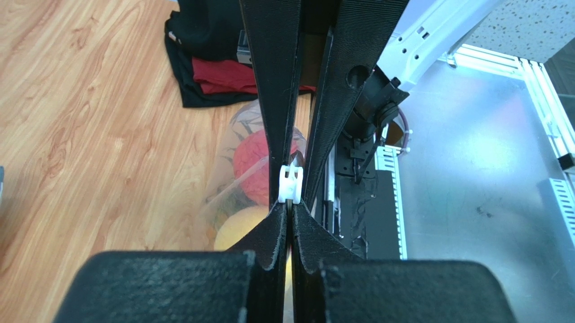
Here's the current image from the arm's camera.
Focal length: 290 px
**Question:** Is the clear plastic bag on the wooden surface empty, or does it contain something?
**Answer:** The clear plastic bag contains something.

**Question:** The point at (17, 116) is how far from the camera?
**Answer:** 0.427 meters

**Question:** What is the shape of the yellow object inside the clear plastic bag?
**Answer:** The yellow object appears rounded.

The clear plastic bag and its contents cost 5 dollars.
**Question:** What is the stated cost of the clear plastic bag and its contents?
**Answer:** The stated cost is 5 dollars.

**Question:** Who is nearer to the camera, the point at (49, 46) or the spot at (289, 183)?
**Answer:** The spot at (289, 183)

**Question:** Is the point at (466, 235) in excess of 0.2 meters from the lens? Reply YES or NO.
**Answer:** YES

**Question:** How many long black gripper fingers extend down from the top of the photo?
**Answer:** There are two long black gripper fingers.

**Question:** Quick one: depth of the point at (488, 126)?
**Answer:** 0.621 meters

